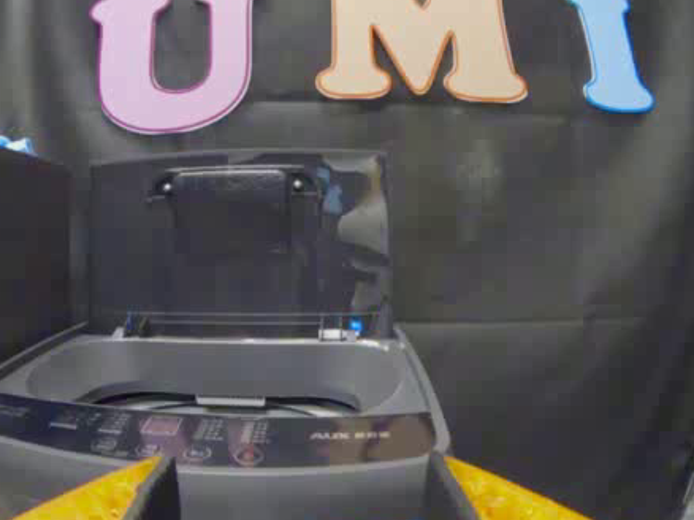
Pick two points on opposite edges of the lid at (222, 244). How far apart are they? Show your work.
Real span ≈ 34.3 cm
Edge pixels: (89, 244), (387, 244)
Span in the image = 387 − 89 = 298 px
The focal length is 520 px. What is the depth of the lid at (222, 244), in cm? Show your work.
Depth = focal length × real span ÷ span in the image = 520 × 34.3 ÷ 298 = 59.9 cm
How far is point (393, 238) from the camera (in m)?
0.75
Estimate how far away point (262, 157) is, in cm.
55.7
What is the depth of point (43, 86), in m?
0.76
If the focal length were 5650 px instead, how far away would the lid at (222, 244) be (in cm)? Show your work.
Depth = focal length × real span ÷ span in the image = 5650 × 34.3 ÷ 298 = 650.3 cm
